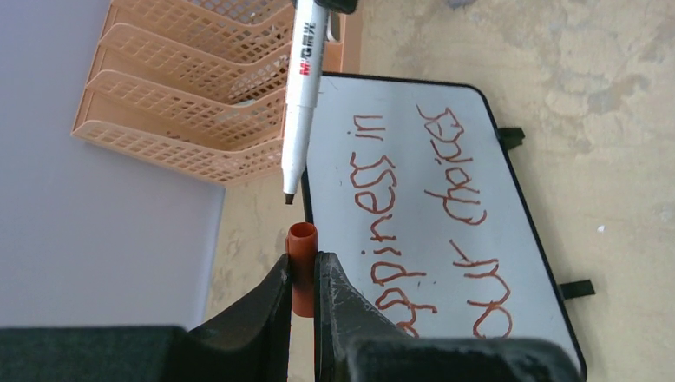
I want to know how far point (451, 251) is from the camera. Roughly 12.0 in from the viewpoint.
Which is nearest the camera out of point (213, 259) and point (445, 215)? Closer: point (445, 215)
I want to know how far point (75, 85) is from the camera. The camera is 22.6 in from point (75, 85).
Along the viewing direction, how far away is point (164, 214)? Roughly 25.9 in.
Is point (670, 81) at a shallower depth than point (33, 304)? Return a boolean. true
How far are point (164, 214) and point (33, 304) from each other? It comes to 8.8 in.
